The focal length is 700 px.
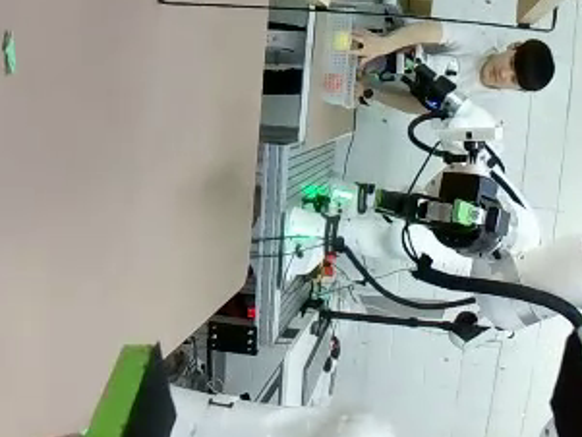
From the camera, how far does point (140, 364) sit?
138mm

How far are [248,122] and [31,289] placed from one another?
0.54 metres

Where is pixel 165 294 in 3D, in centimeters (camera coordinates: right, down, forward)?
(-13.5, 8.3, 74.2)

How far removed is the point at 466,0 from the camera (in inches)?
151.39

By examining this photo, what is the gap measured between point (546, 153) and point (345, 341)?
1659mm

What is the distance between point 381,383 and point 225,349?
7.656 ft

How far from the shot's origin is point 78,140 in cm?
52.0

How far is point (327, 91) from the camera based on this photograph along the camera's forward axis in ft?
7.07

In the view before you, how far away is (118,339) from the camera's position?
637 mm

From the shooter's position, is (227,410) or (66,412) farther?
(227,410)

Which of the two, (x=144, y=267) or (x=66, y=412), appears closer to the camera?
(x=66, y=412)

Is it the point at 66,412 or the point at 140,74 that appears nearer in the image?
the point at 66,412

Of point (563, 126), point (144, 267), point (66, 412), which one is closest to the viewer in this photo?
point (66, 412)

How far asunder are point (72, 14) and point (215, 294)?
51.7cm

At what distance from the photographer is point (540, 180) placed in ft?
12.86

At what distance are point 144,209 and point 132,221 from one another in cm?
2.5

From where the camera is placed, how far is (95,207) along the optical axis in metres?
0.56

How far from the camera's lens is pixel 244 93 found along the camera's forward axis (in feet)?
3.08

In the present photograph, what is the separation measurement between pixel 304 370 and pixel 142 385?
2.29 m

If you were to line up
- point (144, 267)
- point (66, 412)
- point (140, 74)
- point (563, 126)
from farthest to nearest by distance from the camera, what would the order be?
point (563, 126) > point (144, 267) > point (140, 74) > point (66, 412)

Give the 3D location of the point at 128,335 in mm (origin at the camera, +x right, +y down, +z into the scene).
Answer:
(-157, 115, 660)

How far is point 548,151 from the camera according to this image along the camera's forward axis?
3.89 m

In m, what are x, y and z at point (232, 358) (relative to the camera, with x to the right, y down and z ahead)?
(-0.188, 0.458, 2.248)
